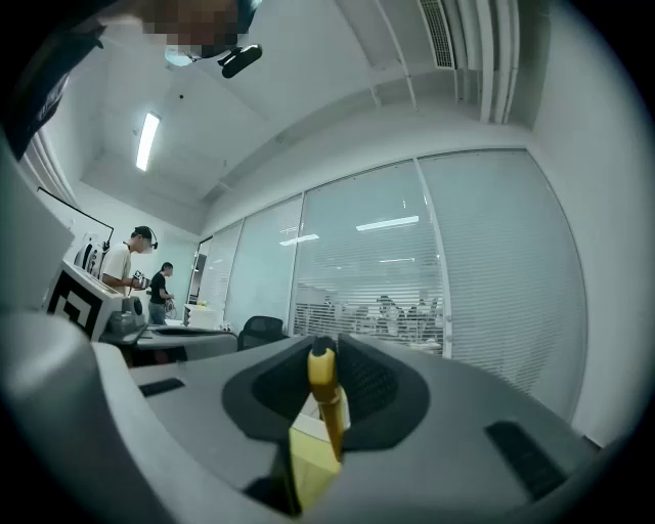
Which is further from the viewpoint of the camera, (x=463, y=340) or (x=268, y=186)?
(x=268, y=186)

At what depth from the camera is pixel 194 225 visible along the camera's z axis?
109.02 inches

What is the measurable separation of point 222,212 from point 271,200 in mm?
1514

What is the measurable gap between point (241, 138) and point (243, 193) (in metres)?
0.880

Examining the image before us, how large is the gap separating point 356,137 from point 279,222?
4.163 feet

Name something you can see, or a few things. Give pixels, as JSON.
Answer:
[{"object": "yellow utility knife", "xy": [329, 416]}]

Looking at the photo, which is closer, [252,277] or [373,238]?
[373,238]

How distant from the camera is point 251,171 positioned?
2411mm

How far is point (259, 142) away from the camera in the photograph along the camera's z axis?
186.7 centimetres

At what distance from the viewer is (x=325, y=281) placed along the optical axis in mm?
1111

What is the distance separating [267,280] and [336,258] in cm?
71.5

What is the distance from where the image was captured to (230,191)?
2.660 meters

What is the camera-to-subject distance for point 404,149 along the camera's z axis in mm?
1118

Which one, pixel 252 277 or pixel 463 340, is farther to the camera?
pixel 252 277

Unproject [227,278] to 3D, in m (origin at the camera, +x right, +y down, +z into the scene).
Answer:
(-1.300, 0.267, 1.766)

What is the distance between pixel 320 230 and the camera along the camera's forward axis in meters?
1.273

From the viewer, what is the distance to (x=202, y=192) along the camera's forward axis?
2664 millimetres

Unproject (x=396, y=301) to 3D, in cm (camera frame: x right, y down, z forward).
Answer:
(39.9, 25.6, 85.2)
